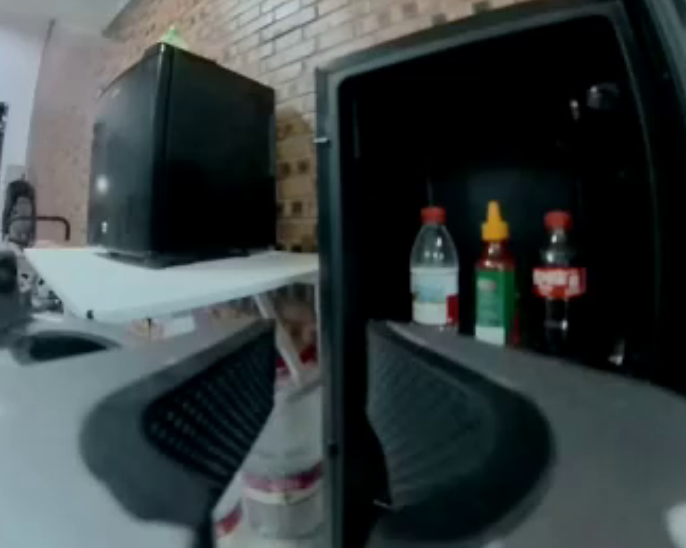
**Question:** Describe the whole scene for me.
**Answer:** A gripper with two grey and black fingers is in front of an open black compartment with three bottles standing inside. To the left, a black appliance sits on a white surface against a patterned brick wall. Large clear containers with red and white labels can be seen below, between the fingers.

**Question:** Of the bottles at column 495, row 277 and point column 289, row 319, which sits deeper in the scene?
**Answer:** Point column 289, row 319

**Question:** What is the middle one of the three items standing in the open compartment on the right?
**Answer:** It is a bottle of red sauce with a pointed yellow cap and a green label.

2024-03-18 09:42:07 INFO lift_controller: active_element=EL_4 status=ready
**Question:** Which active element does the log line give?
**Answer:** The active element is EL_4.

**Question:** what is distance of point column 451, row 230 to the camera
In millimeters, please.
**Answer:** 619 millimeters

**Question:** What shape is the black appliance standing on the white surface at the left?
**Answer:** It is box-shaped, with flat sides and straight edges.

